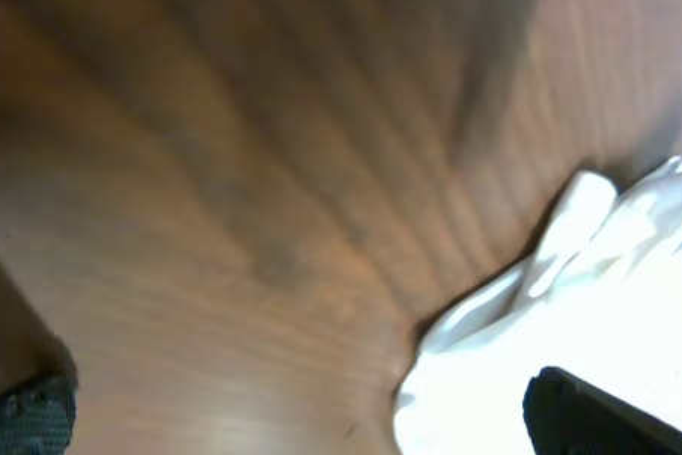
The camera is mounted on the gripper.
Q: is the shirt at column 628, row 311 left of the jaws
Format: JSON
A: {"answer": false}
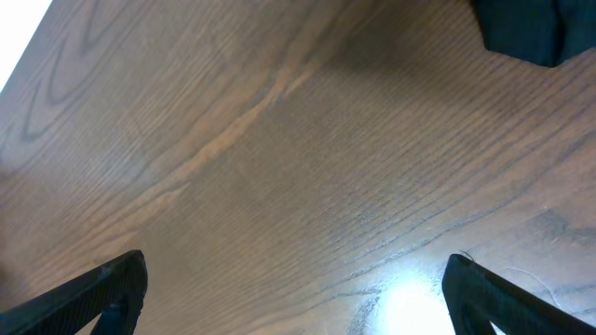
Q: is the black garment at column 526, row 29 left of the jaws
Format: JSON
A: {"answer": false}
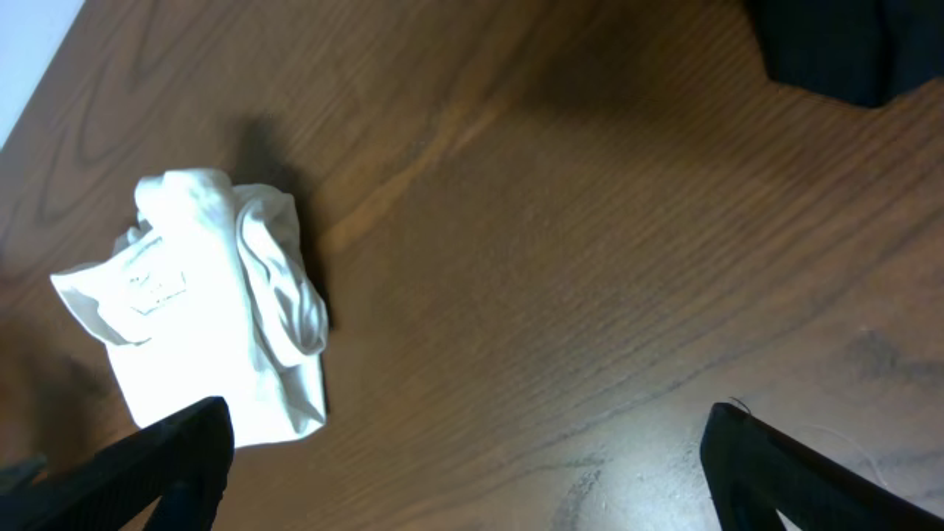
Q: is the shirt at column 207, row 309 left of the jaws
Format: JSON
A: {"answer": true}
